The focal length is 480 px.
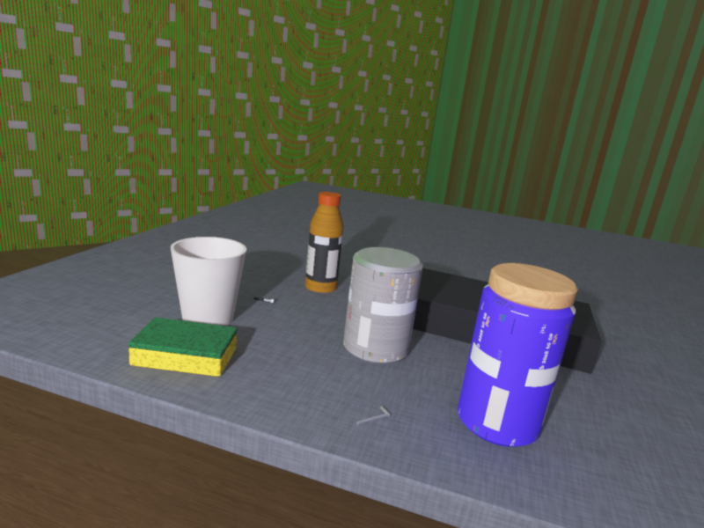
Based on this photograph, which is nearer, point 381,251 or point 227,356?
point 227,356

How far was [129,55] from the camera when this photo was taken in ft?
7.896

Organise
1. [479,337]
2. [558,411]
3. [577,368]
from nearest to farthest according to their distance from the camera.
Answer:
[479,337] < [558,411] < [577,368]

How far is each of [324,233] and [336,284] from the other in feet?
0.274

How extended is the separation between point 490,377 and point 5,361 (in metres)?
0.450

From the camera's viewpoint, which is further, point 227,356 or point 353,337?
point 353,337

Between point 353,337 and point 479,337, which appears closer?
point 479,337

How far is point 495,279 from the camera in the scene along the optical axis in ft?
1.271

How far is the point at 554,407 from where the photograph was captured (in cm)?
47.6

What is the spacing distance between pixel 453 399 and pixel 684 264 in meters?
0.867

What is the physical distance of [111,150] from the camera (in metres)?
2.496

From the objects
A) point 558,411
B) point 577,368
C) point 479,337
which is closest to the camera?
point 479,337

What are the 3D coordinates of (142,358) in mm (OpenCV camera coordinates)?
(-199, 89, 458)

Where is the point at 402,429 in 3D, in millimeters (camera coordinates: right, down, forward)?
(44, 143, 419)

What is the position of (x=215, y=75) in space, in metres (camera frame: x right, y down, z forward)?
(-0.760, -1.049, 2.693)

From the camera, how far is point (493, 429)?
1.326ft

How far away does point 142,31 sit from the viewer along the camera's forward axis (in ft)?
7.894

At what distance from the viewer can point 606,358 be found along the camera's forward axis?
58.9 cm

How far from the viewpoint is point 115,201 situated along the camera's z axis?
8.489 feet

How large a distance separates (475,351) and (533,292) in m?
0.076

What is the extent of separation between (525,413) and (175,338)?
1.069 ft

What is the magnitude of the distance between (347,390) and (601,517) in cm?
22.6

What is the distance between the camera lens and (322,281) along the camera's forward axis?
67.8cm
